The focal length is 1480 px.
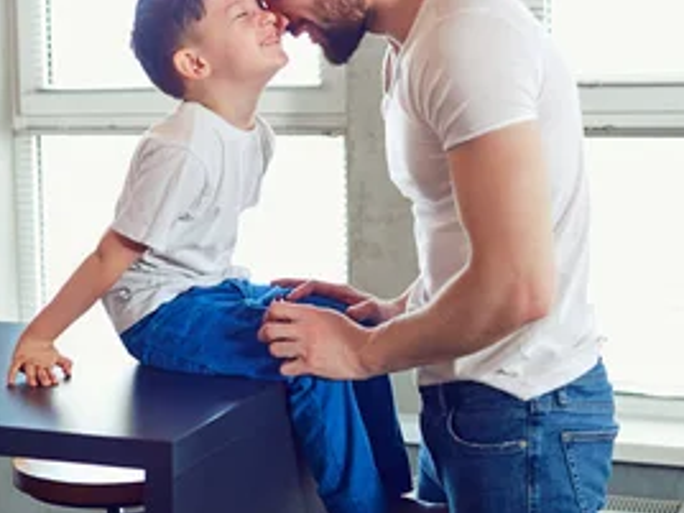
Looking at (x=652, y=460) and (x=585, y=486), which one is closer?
(x=585, y=486)

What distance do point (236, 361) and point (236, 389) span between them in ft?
0.28

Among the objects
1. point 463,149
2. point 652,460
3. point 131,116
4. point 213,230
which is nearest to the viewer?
point 463,149

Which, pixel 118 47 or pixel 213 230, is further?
pixel 118 47

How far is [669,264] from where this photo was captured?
3868 mm

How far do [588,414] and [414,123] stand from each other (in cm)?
46

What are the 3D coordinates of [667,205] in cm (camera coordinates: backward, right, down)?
(-385, 82, -13)

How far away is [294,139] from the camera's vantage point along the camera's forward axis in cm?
425

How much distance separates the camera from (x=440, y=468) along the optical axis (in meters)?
2.16

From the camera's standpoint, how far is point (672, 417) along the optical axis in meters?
3.88

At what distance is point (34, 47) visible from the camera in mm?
4498

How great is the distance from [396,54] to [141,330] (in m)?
0.60

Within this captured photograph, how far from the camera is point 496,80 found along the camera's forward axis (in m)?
1.86

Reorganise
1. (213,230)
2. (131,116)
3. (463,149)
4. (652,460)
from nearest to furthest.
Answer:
(463,149)
(213,230)
(652,460)
(131,116)

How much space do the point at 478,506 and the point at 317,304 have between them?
1.58 feet

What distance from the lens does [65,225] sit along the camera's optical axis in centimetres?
459

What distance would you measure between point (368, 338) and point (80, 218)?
104 inches

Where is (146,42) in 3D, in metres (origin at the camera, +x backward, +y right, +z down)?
(-2.40, -0.32, -0.35)

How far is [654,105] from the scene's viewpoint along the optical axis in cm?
379

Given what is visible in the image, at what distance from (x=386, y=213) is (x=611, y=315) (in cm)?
63

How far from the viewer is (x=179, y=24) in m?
2.36

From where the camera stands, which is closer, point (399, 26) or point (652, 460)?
point (399, 26)

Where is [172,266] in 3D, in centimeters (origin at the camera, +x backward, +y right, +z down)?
(-231, -27, 2)
